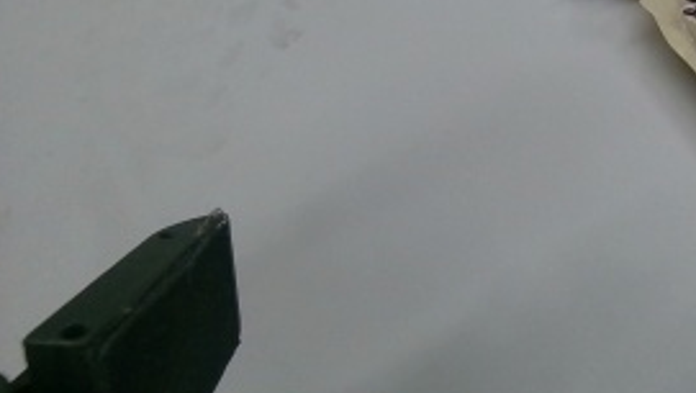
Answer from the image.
**Question:** How far from the camera would you say the surface at (645, 96) is?
**Answer:** 16.3 cm

**Question:** Given 20 cm, is the surface at (191, 332) nearer the camera than that?
**Answer:** yes

**Question:** How far is it from the surface at (417, 335) over to the surface at (191, 139)?
**Answer:** 11.2 cm

**Question:** Guess how far the surface at (417, 335) is from the lens.
**Answer:** 14.3 cm

**Question:** Distance from camera: which is greater, the surface at (301, 70) or the surface at (645, 206)?
**Answer:** the surface at (301, 70)

**Question:** In this picture, how far from the camera is the surface at (191, 139)?
**Answer:** 20.7 cm

